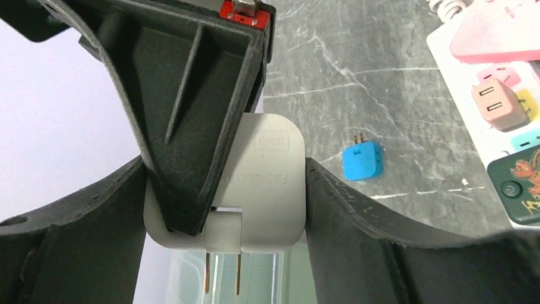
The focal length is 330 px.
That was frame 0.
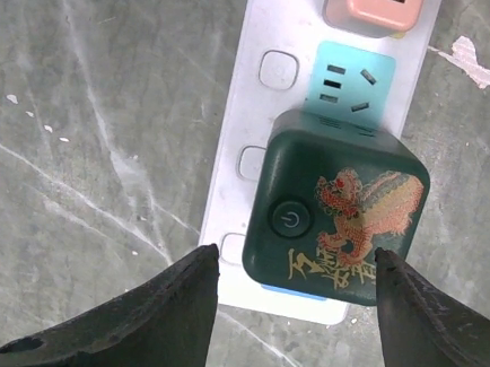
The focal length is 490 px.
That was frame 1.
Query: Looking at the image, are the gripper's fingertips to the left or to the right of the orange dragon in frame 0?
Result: left
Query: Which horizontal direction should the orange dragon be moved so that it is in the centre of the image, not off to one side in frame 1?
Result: left
